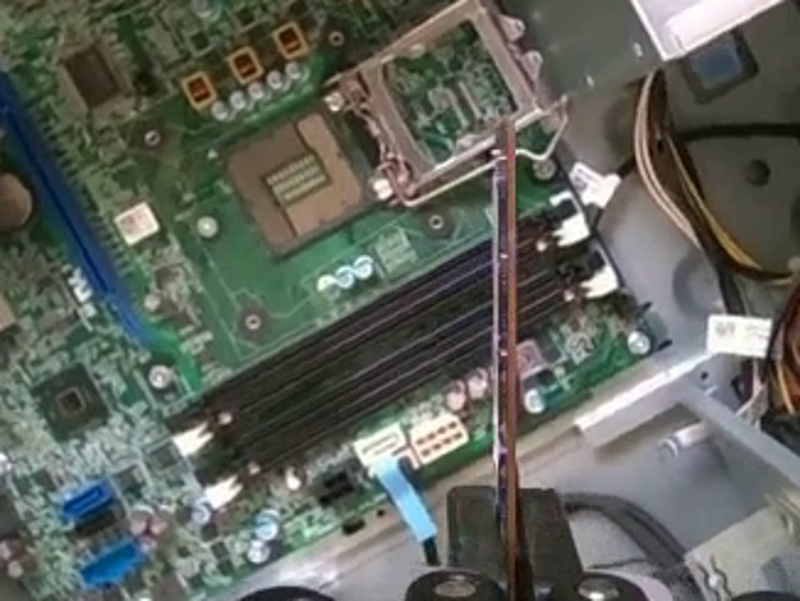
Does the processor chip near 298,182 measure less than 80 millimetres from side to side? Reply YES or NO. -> YES
